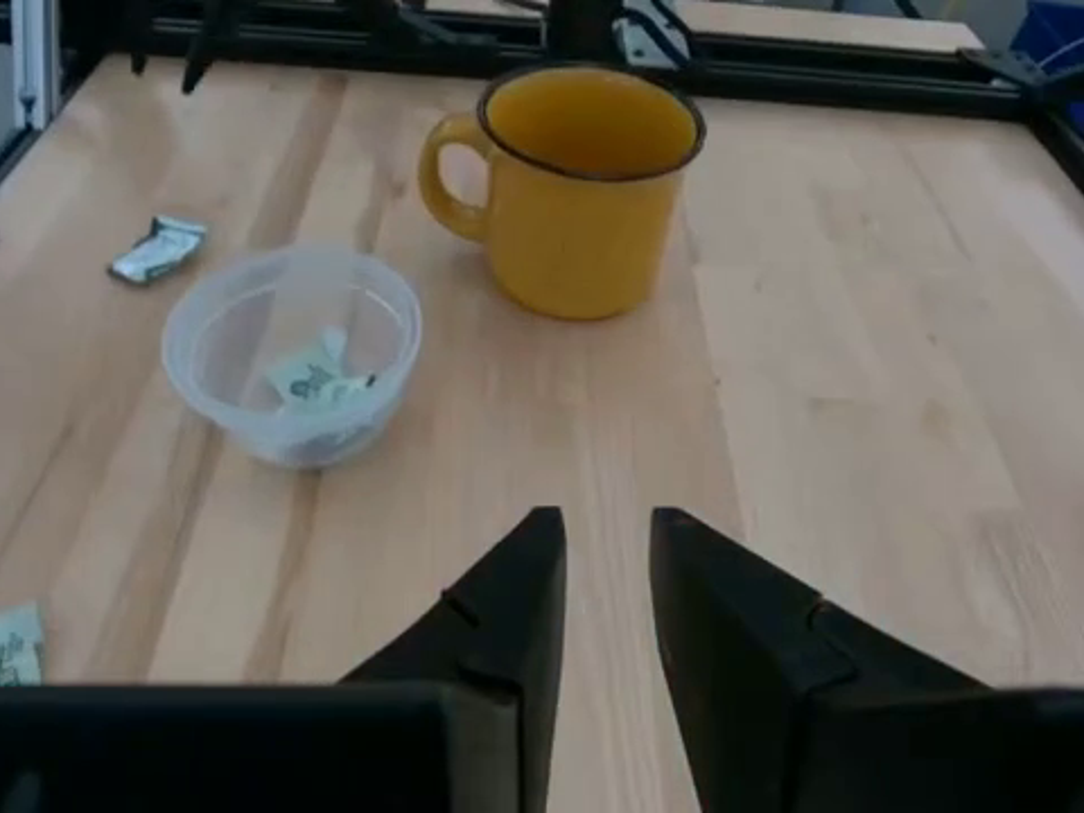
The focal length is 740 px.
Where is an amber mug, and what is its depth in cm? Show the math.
Location: (586, 136)
Opposite edges: (428, 141), (670, 221)
Size in the image = sqrt((670 - 428)^2 + (221 - 141)^2) = 255 px
True size: about 13.2 cm
Depth = focal length * true size / size in the image = 740 * 13.2 / 255 = 38.3 cm
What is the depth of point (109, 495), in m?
0.309
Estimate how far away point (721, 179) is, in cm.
49.9
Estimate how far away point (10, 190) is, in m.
0.433
